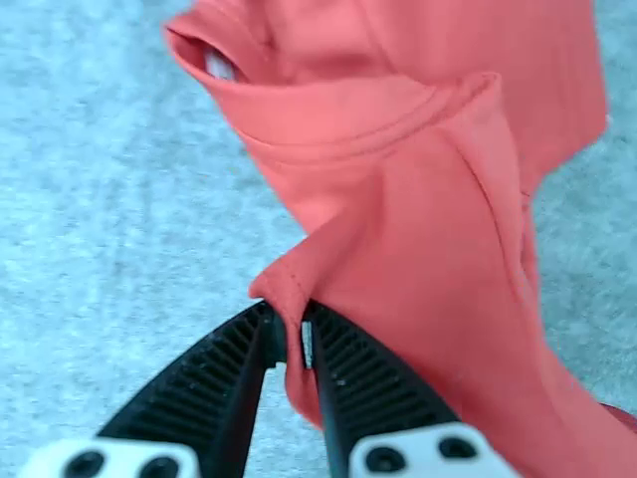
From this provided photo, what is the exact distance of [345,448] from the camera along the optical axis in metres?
0.08

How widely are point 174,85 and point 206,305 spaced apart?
0.332 feet

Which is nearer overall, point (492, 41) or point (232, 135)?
point (492, 41)

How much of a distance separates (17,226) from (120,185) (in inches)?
2.04

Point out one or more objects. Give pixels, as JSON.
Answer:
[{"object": "red shirt", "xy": [418, 199]}]

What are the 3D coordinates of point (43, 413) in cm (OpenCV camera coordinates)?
(-13.9, 9.4, 23.8)

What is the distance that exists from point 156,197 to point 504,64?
150 millimetres

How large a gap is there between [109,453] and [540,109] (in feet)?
0.59

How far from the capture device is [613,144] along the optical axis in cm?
19.9

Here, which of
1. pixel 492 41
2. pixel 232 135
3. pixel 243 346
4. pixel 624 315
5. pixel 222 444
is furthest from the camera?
pixel 624 315

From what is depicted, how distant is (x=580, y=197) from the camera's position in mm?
207

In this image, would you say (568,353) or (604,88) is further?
(568,353)

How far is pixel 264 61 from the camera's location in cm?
16.6

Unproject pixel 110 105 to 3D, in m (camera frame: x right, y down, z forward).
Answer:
(-0.081, -0.053, 0.186)

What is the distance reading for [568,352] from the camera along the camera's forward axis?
0.23 meters

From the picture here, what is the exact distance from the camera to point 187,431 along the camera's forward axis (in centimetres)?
8.2

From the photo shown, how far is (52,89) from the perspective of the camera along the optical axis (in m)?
0.18

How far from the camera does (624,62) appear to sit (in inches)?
7.38
